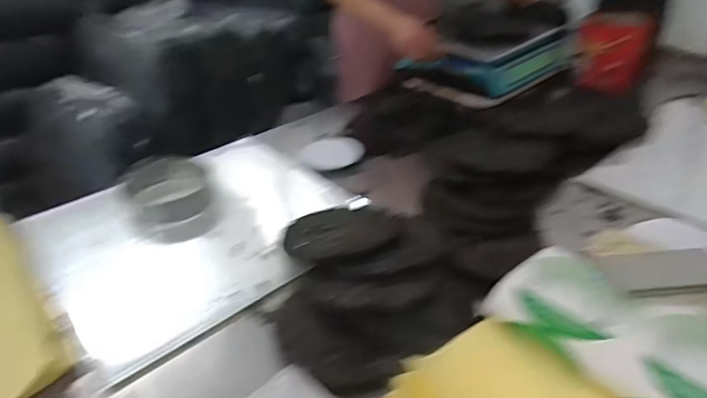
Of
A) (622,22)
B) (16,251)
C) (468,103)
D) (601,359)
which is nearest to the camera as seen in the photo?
(601,359)

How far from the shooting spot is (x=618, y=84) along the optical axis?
1.50 metres

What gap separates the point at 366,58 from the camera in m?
1.43

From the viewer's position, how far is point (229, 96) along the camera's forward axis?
6.721ft

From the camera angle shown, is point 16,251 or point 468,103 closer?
point 16,251

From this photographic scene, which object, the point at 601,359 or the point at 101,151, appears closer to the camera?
the point at 601,359

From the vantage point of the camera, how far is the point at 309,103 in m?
2.19

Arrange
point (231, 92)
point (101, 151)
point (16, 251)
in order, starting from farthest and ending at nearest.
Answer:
point (231, 92) > point (101, 151) > point (16, 251)

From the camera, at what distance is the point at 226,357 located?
679 mm

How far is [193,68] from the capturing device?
1.91 m

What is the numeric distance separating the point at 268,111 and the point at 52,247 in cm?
144.6

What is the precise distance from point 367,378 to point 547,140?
59.8 centimetres

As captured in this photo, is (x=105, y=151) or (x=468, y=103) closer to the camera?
(x=468, y=103)

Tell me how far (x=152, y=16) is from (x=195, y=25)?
0.542ft

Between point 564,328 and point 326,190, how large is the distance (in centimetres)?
54.5

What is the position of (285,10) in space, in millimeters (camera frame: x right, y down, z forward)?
(-303, -833, 2105)

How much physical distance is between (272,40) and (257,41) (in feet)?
0.24

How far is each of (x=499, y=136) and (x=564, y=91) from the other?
0.63 metres

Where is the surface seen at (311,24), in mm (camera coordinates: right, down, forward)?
(-193, -800, 2191)

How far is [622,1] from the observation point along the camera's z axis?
1.44 metres

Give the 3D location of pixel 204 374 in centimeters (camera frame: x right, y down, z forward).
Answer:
(-20.5, 24.2, 65.7)

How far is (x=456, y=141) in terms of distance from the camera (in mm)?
999

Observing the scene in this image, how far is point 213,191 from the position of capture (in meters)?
1.01
